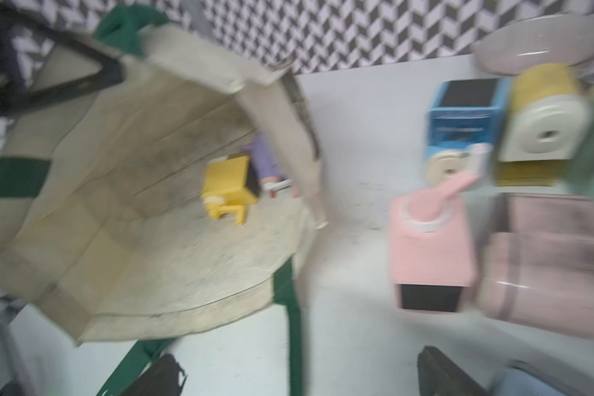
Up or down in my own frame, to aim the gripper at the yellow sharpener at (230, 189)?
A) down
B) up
A

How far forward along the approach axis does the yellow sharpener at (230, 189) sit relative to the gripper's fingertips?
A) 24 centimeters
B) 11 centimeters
A

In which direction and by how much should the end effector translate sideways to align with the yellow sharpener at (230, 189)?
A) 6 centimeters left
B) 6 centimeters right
A

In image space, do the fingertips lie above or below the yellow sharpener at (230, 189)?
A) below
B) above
A

